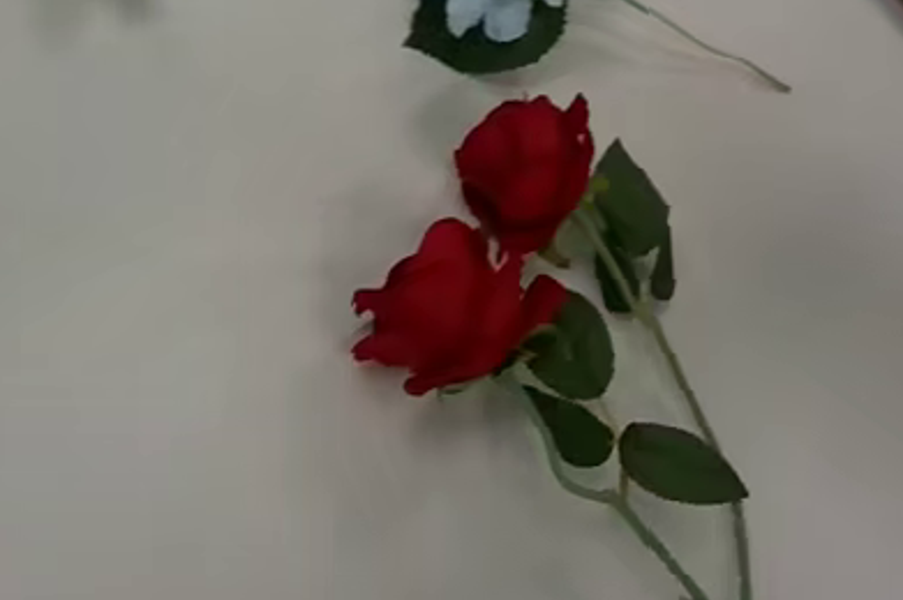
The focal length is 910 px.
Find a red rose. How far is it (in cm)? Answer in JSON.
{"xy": [446, 310], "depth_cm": 37.7}
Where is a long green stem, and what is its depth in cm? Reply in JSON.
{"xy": [580, 218], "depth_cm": 49.0}
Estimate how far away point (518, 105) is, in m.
0.457
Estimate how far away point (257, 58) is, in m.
0.473
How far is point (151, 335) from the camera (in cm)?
38.1
